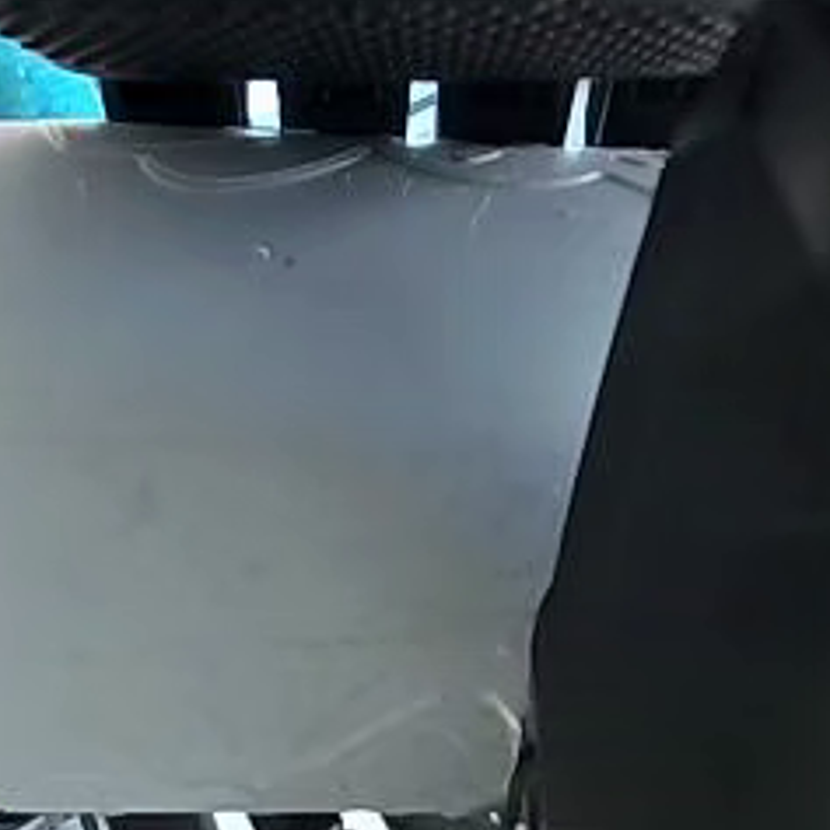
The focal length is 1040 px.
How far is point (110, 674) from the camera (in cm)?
8.5
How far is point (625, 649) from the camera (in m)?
0.06
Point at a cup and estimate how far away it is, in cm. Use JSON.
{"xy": [246, 488], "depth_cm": 8.4}
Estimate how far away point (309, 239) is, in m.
0.09
